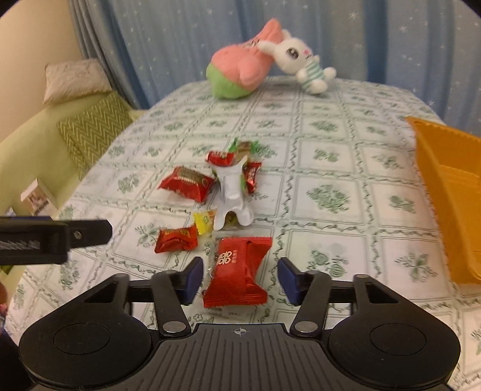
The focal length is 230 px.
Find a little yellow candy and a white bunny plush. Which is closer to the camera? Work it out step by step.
Little yellow candy: at (204, 221), depth ≈ 23.5 cm
White bunny plush: at (300, 66), depth ≈ 42.1 cm
Depths: 23.5 < 42.1
Answer: little yellow candy
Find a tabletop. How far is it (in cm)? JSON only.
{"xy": [330, 168], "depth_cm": 28.2}
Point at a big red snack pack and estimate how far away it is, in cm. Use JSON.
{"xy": [237, 271], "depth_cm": 15.6}
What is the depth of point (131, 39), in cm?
86.5
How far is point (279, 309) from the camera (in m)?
0.174
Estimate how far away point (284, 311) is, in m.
0.172
